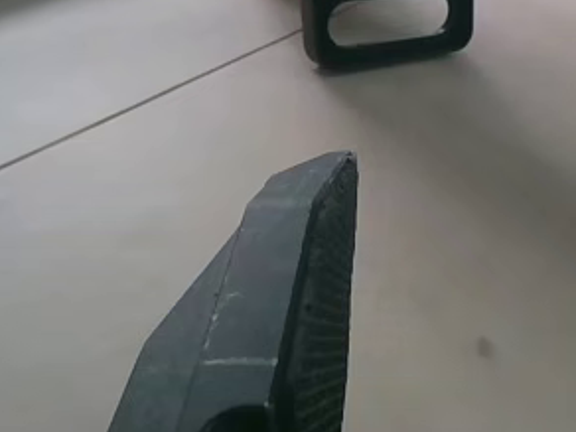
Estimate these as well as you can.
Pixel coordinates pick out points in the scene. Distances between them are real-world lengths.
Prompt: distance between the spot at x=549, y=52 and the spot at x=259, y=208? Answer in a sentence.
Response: The spot at x=259, y=208 lies at a distance from the spot at x=549, y=52 of about 29.3 cm.

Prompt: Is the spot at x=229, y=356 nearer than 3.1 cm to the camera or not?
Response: nope

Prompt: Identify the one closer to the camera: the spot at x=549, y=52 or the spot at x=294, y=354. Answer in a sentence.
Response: Of the spot at x=549, y=52 and the spot at x=294, y=354, the shallower in depth is the spot at x=294, y=354.

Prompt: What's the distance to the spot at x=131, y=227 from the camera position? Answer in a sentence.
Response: The depth of the spot at x=131, y=227 is 24.2 cm.

